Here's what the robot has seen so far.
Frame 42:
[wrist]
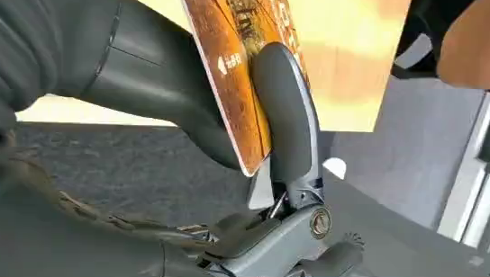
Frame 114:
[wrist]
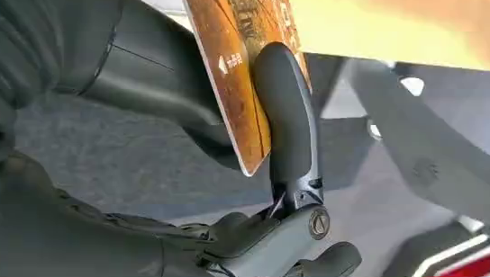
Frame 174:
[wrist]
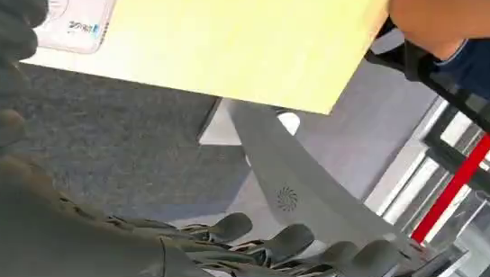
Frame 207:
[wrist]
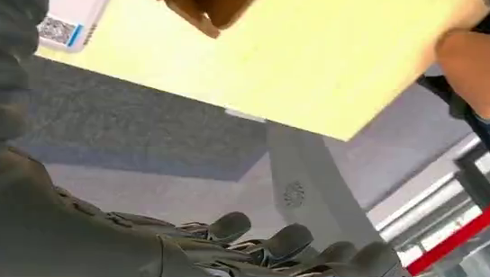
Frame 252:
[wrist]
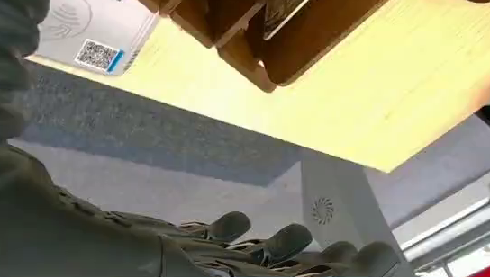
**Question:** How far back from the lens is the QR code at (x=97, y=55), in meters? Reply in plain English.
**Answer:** The QR code at (x=97, y=55) lies at roughly 0.27 m from the camera.

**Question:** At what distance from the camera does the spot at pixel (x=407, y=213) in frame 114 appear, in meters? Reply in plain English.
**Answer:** Relative to the camera, the spot at pixel (x=407, y=213) in frame 114 sits at a depth of 2.88 m.

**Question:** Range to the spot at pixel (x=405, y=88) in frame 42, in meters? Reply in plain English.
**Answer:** The depth of the spot at pixel (x=405, y=88) in frame 42 is 2.15 m.

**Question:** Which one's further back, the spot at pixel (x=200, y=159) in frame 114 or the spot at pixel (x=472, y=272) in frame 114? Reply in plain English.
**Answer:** Of the spot at pixel (x=200, y=159) in frame 114 and the spot at pixel (x=472, y=272) in frame 114, the one farther from the camera is the spot at pixel (x=200, y=159) in frame 114.

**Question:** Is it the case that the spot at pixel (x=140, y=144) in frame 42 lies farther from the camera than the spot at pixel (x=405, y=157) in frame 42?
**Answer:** No.

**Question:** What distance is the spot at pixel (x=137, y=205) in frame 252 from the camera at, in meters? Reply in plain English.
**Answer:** From the lens, the spot at pixel (x=137, y=205) in frame 252 is about 2.10 m away.

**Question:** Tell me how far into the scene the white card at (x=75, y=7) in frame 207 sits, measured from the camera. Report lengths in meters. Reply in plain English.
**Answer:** Measured from the camera, the white card at (x=75, y=7) in frame 207 is 0.29 m away.

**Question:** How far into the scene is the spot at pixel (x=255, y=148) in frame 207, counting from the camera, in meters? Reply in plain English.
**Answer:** Seen from the camera, the spot at pixel (x=255, y=148) in frame 207 lies at a depth of 2.09 m.

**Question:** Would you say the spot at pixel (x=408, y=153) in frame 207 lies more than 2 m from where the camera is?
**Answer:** Yes.

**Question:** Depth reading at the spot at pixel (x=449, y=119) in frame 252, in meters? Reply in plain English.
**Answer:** From where the picture was taken, the spot at pixel (x=449, y=119) in frame 252 is about 0.53 m away.

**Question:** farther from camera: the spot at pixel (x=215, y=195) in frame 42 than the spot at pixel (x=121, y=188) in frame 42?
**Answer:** Yes.

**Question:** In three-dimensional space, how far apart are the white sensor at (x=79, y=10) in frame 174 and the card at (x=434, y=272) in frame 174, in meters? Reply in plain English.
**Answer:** In the real scene, the white sensor at (x=79, y=10) in frame 174 and the card at (x=434, y=272) in frame 174 are separated by 1.14 m, point to point.

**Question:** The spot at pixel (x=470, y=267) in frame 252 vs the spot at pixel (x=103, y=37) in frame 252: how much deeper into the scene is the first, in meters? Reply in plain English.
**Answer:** Seen from the camera, the spot at pixel (x=470, y=267) in frame 252 lies further off than the spot at pixel (x=103, y=37) in frame 252 by about 3.37 m.

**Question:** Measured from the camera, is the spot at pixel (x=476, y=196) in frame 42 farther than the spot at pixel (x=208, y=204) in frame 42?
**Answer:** Yes.

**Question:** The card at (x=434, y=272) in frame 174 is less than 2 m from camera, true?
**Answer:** Yes.

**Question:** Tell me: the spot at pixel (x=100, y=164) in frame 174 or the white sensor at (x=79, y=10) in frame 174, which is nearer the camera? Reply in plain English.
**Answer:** Looking at the spot at pixel (x=100, y=164) in frame 174 and the white sensor at (x=79, y=10) in frame 174, what sits nearer the lens is the white sensor at (x=79, y=10) in frame 174.

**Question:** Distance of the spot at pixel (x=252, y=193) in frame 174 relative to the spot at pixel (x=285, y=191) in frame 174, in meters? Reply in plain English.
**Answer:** A straight line from the spot at pixel (x=285, y=191) in frame 174 to the spot at pixel (x=252, y=193) in frame 174 would be 0.96 m long.

